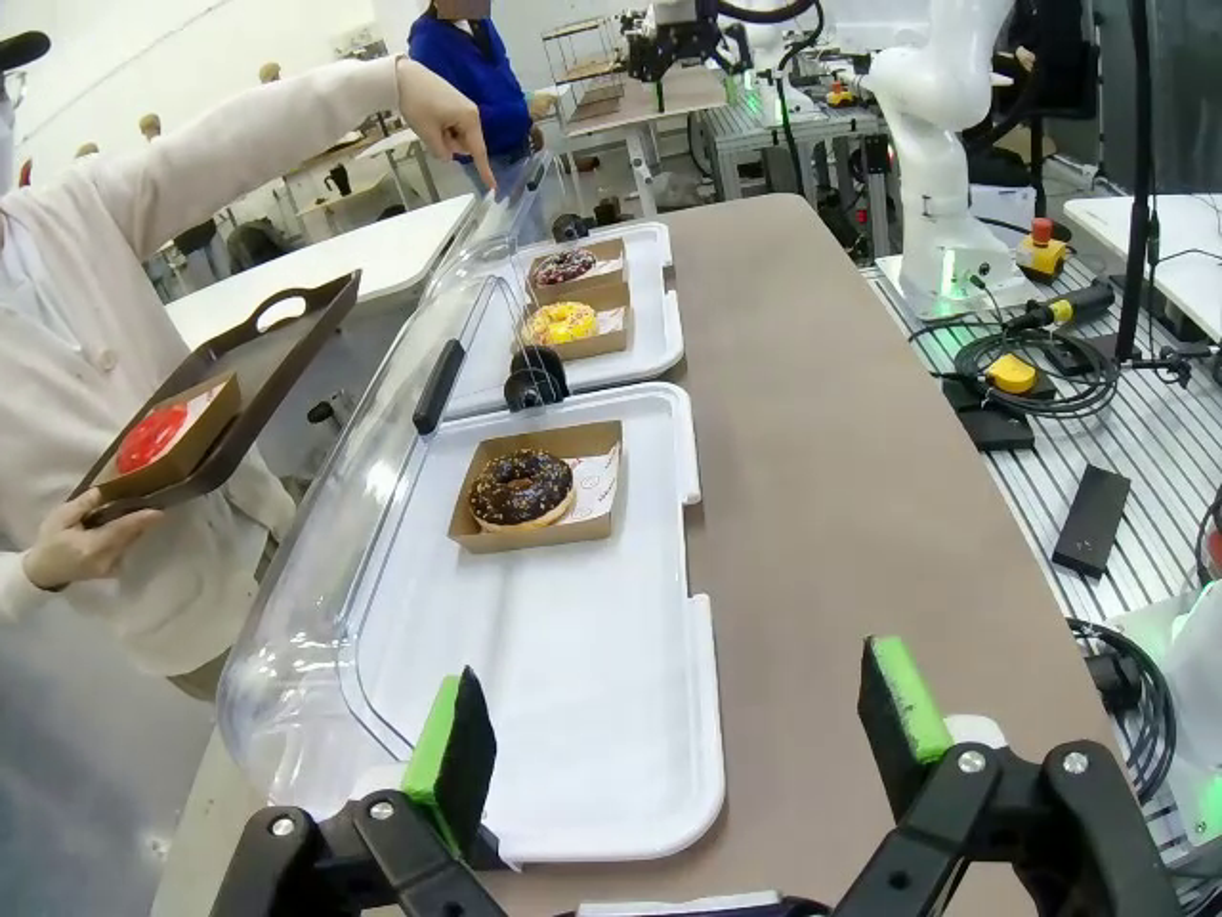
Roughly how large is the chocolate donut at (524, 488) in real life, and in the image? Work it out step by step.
Physical size: about 9.0 cm
Edge pixels: (470, 492), (571, 486)
Apparent size = sqrt((571 - 470)^2 + (492 - 486)^2) = 101 px
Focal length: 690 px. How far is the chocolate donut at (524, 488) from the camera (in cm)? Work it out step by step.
Distance from the camera = focal length * physical size / apparent size = 690 * 9.0 / 101 = 61.5 cm
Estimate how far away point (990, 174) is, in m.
2.06
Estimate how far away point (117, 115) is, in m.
3.53
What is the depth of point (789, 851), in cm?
33.5
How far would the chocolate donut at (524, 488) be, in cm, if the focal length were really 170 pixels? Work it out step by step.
Distance from the camera = focal length * physical size / apparent size = 170 * 9.0 / 101 = 15.1 cm
